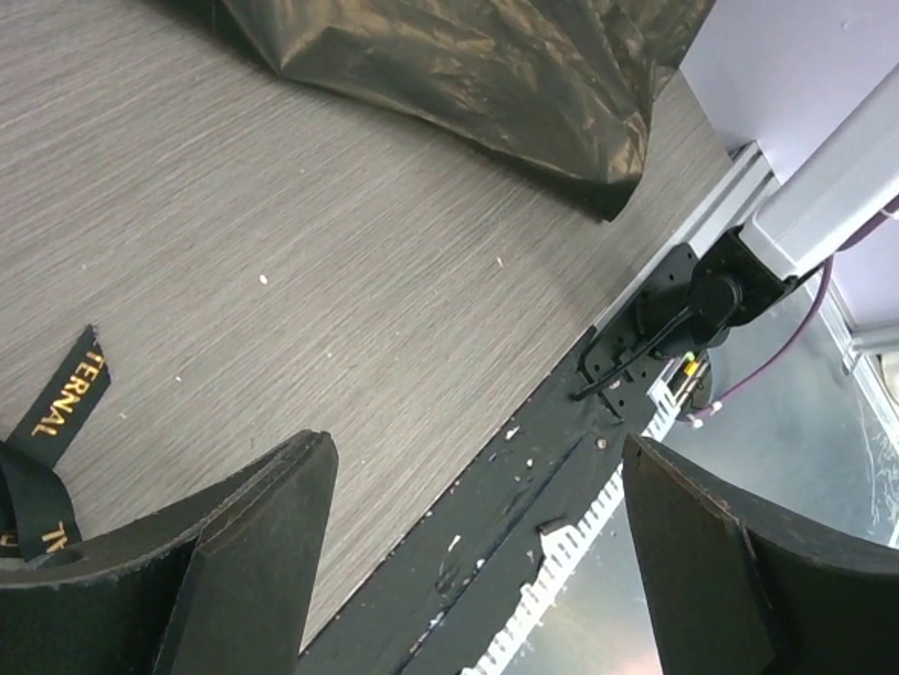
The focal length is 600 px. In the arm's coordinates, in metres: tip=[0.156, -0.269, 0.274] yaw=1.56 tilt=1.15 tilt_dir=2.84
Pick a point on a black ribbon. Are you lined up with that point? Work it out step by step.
Black ribbon: pixel (66, 400)
Going straight down, the gripper lands at: (256, 467)
Gap right in the picture ≈ -0.100 m
Gap up in the picture ≈ 0.033 m
Picture right, in the arm's axes = (cos(yaw), sin(yaw)) = (cos(1.56), sin(1.56)) = (0.011, 1.000)
Picture up, in the arm's axes = (-sin(yaw), cos(yaw)) = (-1.000, 0.011)
Move = gap right * picture right + gap up * picture up = -0.100 * (0.011, 1.000) + 0.033 * (-1.000, 0.011) = (-0.034, -0.100) m
Goal = tip + move = (0.156, -0.269) + (-0.034, -0.100) = (0.122, -0.369) m
Distance to move = sqrt((-0.034)^2 + (-0.100)^2) = 0.106 m
Lined up (within 0.02 m)? 0.106 >= 0.02, so no
